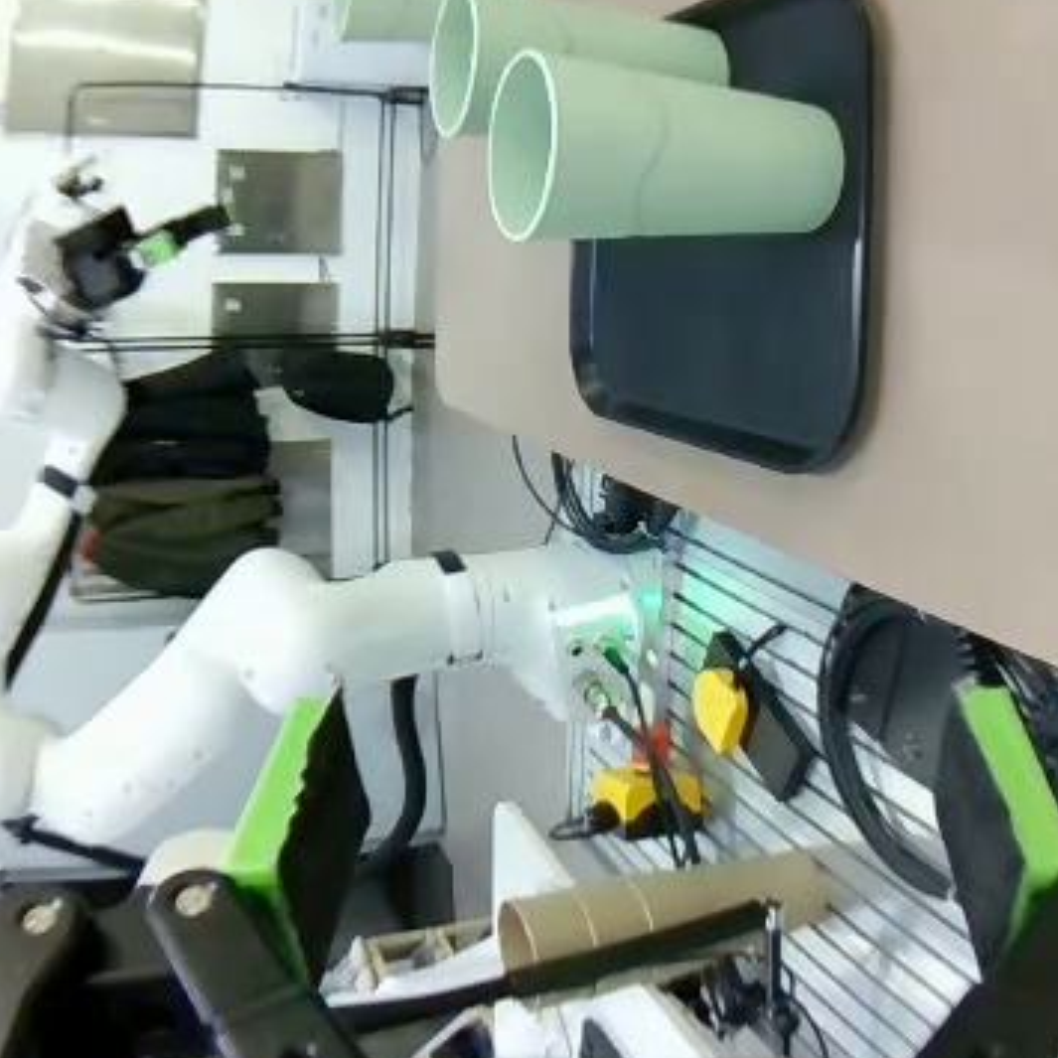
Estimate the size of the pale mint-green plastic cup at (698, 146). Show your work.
True size ≈ 17.2 cm
Edge pixels: (490, 146), (841, 146)
Size in pixels = 841 - 490 = 351 px
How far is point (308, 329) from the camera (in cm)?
425.8
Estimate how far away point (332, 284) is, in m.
4.27
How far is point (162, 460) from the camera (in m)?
3.84
